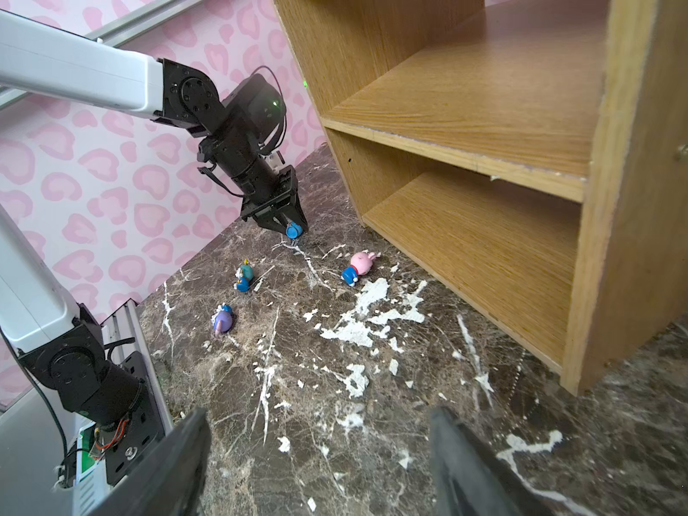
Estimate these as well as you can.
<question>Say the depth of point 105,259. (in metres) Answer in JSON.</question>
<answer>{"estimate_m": 0.580}</answer>
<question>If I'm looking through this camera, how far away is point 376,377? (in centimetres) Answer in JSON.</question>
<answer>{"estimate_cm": 29.1}</answer>
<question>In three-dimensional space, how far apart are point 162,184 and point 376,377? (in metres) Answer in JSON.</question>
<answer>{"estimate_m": 0.615}</answer>
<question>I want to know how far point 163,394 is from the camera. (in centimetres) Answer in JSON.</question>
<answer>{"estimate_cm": 38.1}</answer>
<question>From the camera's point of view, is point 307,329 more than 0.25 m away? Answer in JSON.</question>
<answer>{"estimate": true}</answer>
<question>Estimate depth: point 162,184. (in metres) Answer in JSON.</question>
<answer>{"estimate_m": 0.620}</answer>
